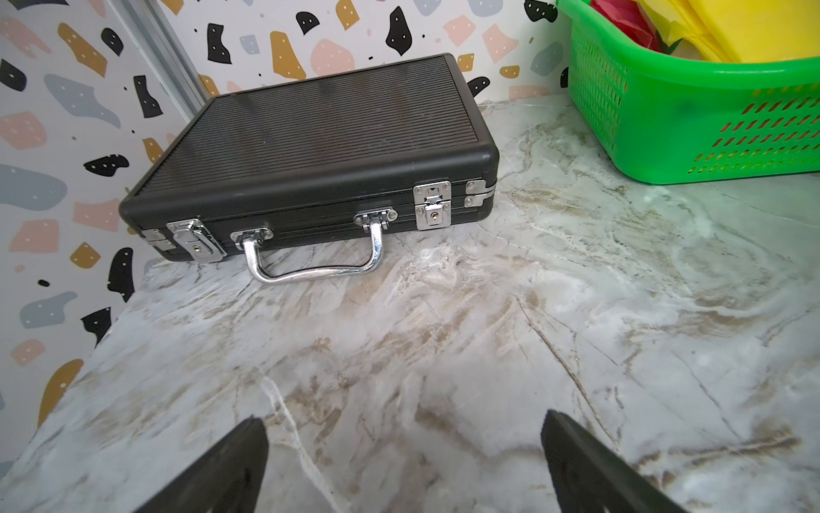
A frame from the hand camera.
Tell me the actual length of the black case. 0.282 meters
Work out how far the yellow cloth at <676, 20> is from the camera's viewpoint. 0.214 meters
What's the depth to the black case? 0.233 meters
